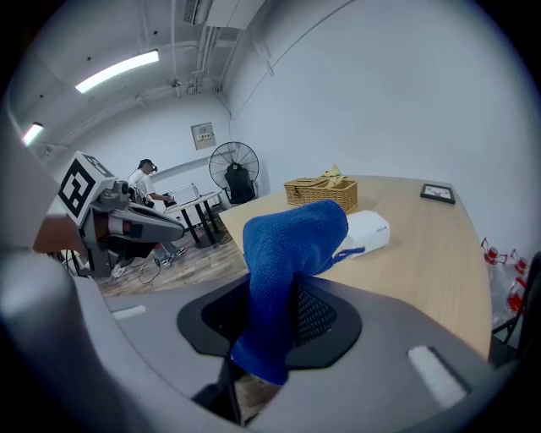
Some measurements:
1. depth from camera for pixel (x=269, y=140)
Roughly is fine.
From the look of it, pixel (x=269, y=140) is 6 feet from the camera.
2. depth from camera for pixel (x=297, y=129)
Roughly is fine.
From the look of it, pixel (x=297, y=129) is 4 feet from the camera.
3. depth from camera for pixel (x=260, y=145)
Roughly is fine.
From the look of it, pixel (x=260, y=145) is 7 feet from the camera.
